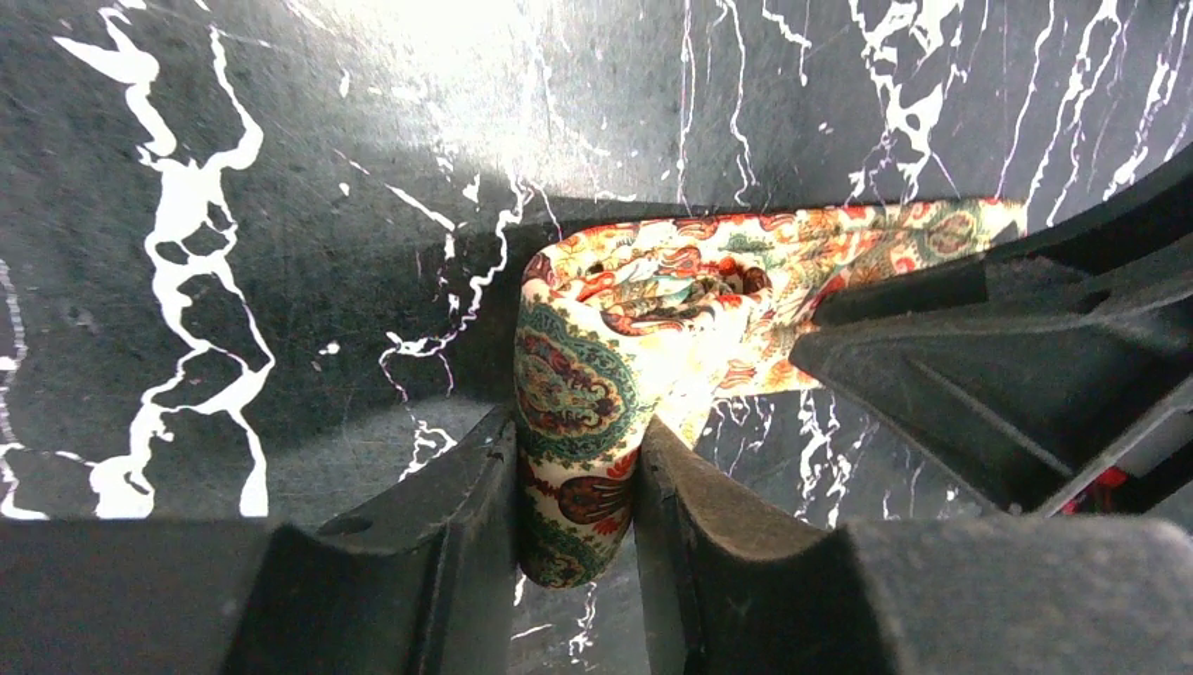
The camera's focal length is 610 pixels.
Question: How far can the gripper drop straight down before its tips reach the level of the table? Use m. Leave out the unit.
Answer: 0.034

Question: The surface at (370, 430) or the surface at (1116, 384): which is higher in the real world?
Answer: surface at (1116, 384)

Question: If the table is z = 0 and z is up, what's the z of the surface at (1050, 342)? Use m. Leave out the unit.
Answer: 0.080

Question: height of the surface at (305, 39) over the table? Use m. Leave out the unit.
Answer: 0.000

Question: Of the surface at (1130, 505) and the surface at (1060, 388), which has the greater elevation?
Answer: surface at (1130, 505)

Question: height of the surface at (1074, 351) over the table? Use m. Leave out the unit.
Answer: 0.084

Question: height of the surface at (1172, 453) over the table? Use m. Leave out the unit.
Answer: 0.105

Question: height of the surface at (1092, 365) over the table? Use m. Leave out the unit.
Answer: 0.088

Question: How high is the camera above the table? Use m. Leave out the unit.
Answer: 0.145

